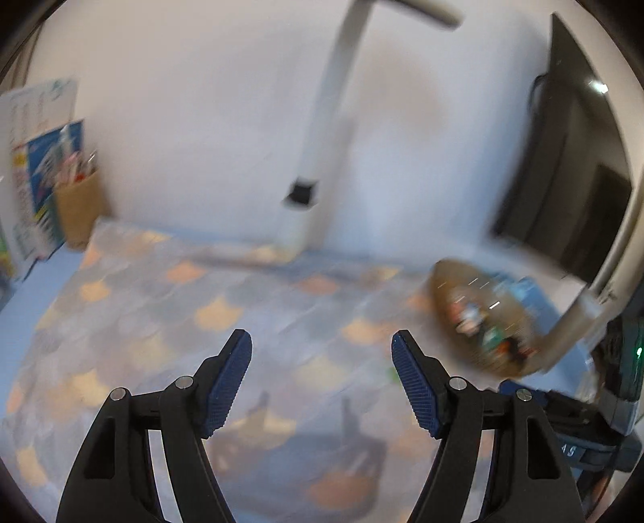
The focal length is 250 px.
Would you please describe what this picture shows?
An open black gripper with blue pads is held over a table with a patterned cover, with a bowl of small colourful items, a brown container, a white post and a dark screen around it.
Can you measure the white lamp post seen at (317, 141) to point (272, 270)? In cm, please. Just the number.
18.0
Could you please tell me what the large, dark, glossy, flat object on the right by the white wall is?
It looks like a television or monitor screen.
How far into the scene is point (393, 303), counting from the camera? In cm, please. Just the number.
37.5
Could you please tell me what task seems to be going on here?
No clear task; the gripper is open and empty.
